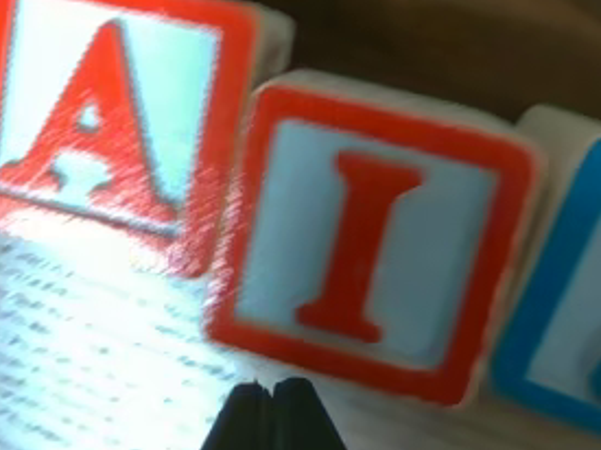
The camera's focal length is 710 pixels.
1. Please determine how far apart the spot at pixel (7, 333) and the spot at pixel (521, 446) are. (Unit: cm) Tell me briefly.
Just about 8.3 centimetres.
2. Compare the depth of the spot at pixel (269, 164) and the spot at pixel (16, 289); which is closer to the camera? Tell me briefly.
Looks like the spot at pixel (269, 164).
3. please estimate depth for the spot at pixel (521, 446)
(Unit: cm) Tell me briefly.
Depth: 11.1 centimetres.
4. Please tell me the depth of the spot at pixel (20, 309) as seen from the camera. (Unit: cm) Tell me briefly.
I'd estimate 11.4 centimetres.
